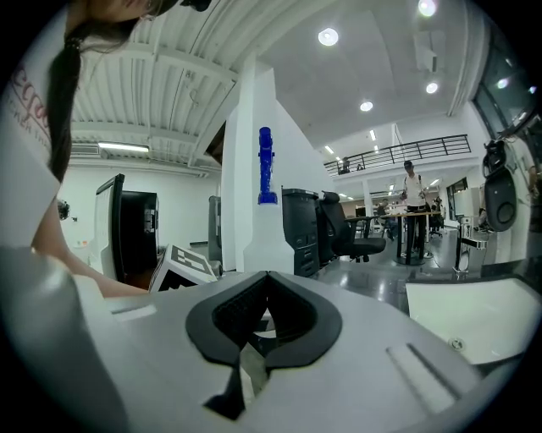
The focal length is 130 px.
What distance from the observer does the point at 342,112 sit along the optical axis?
4.034 meters

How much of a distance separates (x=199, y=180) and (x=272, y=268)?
4263mm

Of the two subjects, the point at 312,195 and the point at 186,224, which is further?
the point at 186,224

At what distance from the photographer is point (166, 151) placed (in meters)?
2.442

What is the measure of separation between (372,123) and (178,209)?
7.865 m

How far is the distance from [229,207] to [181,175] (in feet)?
9.906

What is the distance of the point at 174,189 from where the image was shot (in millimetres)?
3141

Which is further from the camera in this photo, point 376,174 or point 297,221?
point 376,174

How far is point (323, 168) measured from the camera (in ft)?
10.951

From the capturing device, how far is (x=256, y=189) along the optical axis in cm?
65.1

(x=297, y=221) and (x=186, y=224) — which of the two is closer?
(x=297, y=221)

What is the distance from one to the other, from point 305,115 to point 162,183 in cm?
579.4

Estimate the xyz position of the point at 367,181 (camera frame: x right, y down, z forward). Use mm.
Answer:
(3713, -1265, 4208)

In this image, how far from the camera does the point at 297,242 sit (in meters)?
1.081

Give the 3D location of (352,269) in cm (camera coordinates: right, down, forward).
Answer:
(31.1, 21.3, 41.9)

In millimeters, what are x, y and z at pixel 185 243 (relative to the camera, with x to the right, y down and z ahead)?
(-2471, 863, 3204)

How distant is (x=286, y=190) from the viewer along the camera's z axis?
1.079m

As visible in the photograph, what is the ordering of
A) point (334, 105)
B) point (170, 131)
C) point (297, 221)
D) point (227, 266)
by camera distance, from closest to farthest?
point (297, 221)
point (227, 266)
point (170, 131)
point (334, 105)

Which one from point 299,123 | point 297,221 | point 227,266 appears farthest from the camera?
point 299,123

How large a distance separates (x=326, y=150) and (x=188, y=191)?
7.216 m

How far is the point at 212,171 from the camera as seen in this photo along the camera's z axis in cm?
344.1

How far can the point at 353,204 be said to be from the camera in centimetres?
587.5

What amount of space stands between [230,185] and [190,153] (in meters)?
2.345
